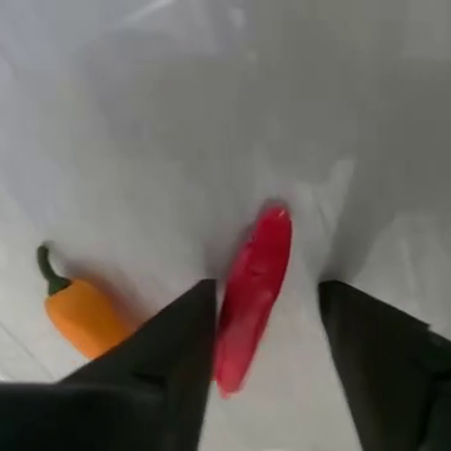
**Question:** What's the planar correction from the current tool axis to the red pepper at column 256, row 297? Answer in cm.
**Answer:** left 0.6; up 0.7

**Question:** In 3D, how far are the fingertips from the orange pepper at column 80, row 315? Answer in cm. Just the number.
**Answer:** 5.2

